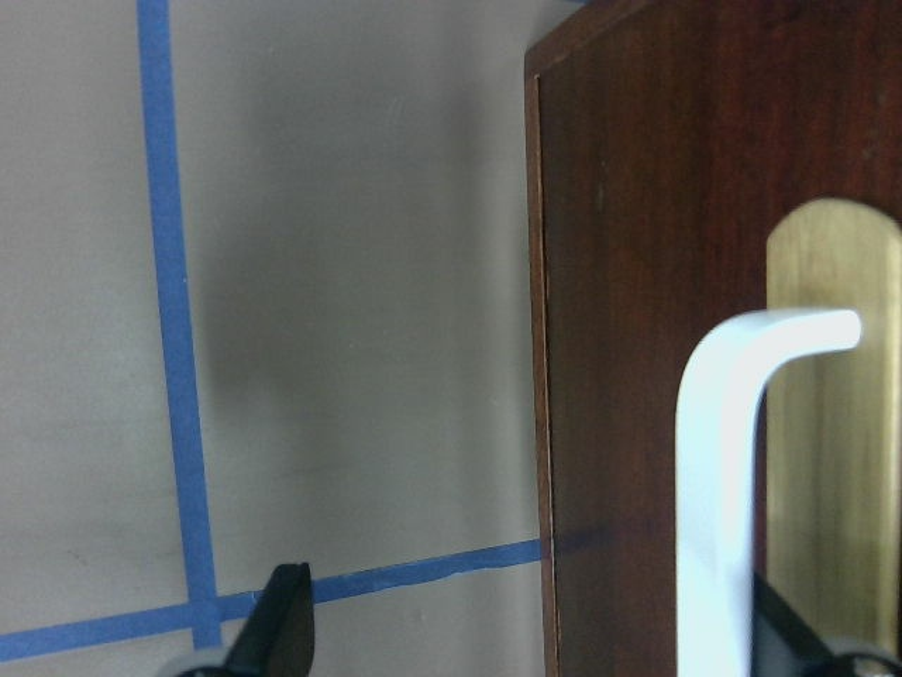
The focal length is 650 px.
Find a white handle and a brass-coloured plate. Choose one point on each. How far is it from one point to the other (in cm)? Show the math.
White handle: at (718, 478), depth: about 12.6 cm
Brass-coloured plate: at (830, 423), depth: about 13.2 cm
Offset in the image plane: about 2.7 cm
Depth offset = 13.2 - 12.6 = 0.6 cm
Total distance = sqrt(offset in the image plane^2 + depth offset^2) = sqrt(2.7^2 + 0.6^2) = 2.8 cm
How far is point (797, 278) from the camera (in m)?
0.139
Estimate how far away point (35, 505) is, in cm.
22.7
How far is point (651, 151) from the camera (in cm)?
19.2
